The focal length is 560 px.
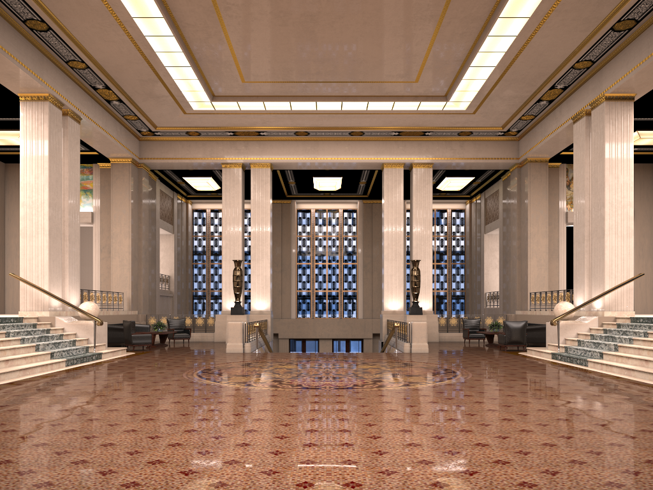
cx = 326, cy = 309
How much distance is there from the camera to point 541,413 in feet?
20.1

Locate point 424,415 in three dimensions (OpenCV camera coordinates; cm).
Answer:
(105, 114, 603)

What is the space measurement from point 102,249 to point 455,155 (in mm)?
12984

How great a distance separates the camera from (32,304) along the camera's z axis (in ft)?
44.7

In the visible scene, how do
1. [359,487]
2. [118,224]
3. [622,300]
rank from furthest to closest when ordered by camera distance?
[118,224] > [622,300] > [359,487]

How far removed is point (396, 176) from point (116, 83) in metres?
9.60

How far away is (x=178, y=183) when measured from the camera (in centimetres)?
2392

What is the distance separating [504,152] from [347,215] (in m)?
9.25

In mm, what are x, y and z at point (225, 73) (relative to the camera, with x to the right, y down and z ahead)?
(-2700, -6298, 15010)

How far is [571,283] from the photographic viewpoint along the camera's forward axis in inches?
1081

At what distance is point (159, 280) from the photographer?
74.4 feet

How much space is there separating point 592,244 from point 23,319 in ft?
45.7

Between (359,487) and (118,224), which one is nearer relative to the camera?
(359,487)

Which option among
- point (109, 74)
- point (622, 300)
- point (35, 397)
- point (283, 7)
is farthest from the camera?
point (109, 74)

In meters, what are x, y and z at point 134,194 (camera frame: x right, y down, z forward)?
(-6.73, -4.03, 19.68)

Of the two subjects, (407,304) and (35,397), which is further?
(407,304)

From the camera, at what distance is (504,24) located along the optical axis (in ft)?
39.9

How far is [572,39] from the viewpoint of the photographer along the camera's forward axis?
42.2 ft

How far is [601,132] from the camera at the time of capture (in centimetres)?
1379

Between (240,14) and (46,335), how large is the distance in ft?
26.4

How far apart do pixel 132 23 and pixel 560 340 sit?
12.1 m

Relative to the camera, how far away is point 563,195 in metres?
20.1

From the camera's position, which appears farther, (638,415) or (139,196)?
(139,196)
